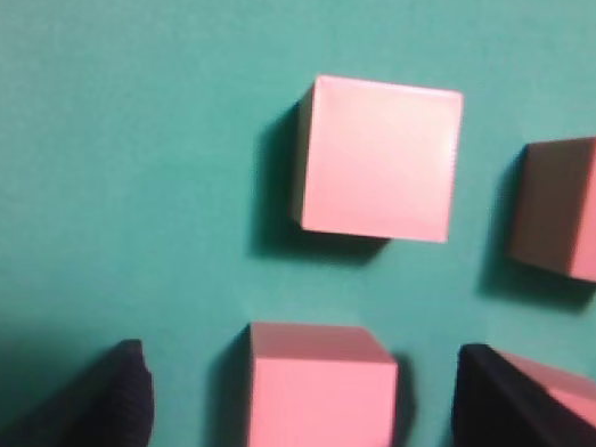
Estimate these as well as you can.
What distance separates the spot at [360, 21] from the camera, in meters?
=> approx. 0.140 m
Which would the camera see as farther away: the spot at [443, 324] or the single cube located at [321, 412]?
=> the spot at [443, 324]
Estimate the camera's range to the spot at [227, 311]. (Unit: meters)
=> approx. 0.141 m
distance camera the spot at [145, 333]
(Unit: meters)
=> approx. 0.140 m
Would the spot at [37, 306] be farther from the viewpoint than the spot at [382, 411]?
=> yes
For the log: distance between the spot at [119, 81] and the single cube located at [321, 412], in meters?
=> approx. 0.090 m
